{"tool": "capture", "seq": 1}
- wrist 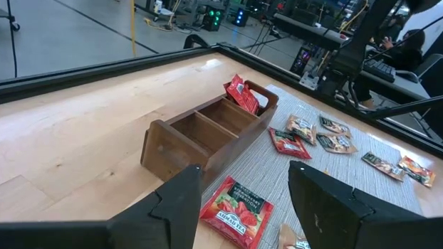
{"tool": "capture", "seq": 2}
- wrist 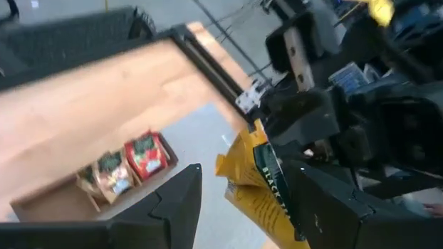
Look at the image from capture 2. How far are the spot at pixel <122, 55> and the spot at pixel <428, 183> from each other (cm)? 81.0 cm.
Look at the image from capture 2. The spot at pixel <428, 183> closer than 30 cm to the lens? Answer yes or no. No.
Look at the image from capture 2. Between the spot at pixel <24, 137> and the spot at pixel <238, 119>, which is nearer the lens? The spot at pixel <24, 137>.
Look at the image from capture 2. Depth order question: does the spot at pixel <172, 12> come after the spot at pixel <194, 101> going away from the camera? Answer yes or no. Yes.
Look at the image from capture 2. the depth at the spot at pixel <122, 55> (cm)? 58.8 cm.
